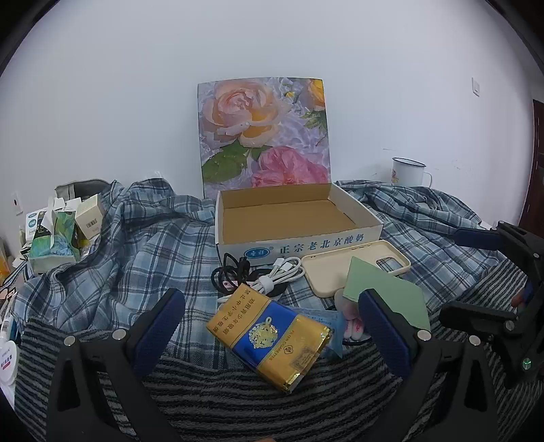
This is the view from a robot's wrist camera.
1. how far away is the spot at pixel 223,378 from the camera in this shot
About 0.120 meters.
2. Need to know if the striped blanket seen at 237,401 is further from the camera than the cream phone case seen at 331,270.
No.
3. Camera-wise, the enamel mug seen at 408,171 or the spot at pixel 244,347, which is closer?
Looks like the spot at pixel 244,347.
4. distance the cream phone case seen at 331,270 and the enamel mug seen at 408,171
Around 0.409 meters, point to point.
5. The spot at pixel 315,382 is how far from the camera?
Looks like 0.121 meters.
